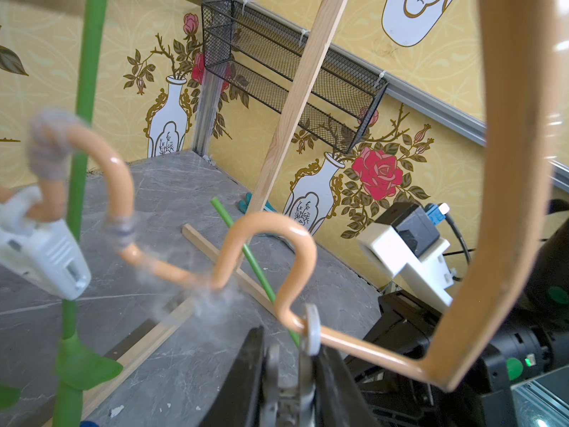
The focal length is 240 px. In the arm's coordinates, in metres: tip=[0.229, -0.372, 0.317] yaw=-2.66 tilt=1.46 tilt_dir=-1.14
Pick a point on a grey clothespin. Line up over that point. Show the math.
Grey clothespin: at (310, 328)
Going straight down, the gripper lands at: (284, 341)
Offset right in the image ~ 0.001 m
Offset up in the image ~ -0.006 m (measured parallel to the ground, though from here the point appears above the landing spot)
Image right, in the arm's axes = (cos(yaw), sin(yaw)) = (cos(-2.66), sin(-2.66)) = (-0.886, -0.463)
Image up, in the arm's axes = (-sin(yaw), cos(yaw)) = (0.463, -0.886)
Move = offset right * image right + offset up * image up = 0.001 * (-0.886, -0.463) + (-0.006) * (0.463, -0.886) = (-0.004, 0.005) m
Goal = tip + move = (0.229, -0.372) + (-0.004, 0.005) = (0.225, -0.367) m
Length of the move = sqrt((-0.004)**2 + 0.005**2) = 0.006 m
Lined up before the move (within 0.02 m)? 0.006 < 0.02, so yes
